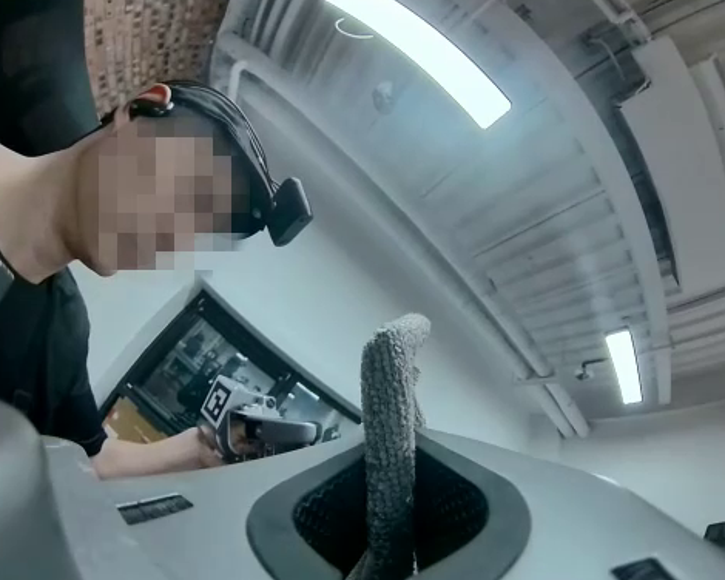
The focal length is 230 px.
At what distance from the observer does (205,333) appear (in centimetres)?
195.7

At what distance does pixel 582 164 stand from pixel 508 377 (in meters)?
3.116

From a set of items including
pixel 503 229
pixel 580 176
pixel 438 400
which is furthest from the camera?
pixel 438 400

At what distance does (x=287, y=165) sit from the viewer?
2.632m

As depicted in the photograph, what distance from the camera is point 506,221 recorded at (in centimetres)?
201.9

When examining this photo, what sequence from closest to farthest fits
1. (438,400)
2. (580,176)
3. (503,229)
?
(580,176) → (503,229) → (438,400)

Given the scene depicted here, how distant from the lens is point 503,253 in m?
2.240

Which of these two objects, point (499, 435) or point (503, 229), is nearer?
point (503, 229)

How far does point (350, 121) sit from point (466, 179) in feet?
4.186

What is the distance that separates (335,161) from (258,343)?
5.795 ft

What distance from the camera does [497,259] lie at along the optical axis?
232.1 centimetres

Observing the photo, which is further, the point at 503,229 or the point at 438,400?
the point at 438,400

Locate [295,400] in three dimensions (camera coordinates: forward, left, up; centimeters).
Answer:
(205.0, 65.4, -102.3)

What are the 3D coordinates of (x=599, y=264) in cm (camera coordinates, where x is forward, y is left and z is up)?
(164.1, -233.6, 31.4)

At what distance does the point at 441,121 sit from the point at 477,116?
83.4 centimetres

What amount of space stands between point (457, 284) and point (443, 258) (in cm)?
28.8

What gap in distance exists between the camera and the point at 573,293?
198.0cm

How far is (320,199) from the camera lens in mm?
2756

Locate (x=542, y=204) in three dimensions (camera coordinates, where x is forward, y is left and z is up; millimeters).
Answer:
(1723, -1617, 832)

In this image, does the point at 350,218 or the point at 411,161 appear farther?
the point at 350,218

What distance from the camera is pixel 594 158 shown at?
1.101m

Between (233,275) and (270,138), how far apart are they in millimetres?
1720

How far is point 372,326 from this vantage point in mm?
2488
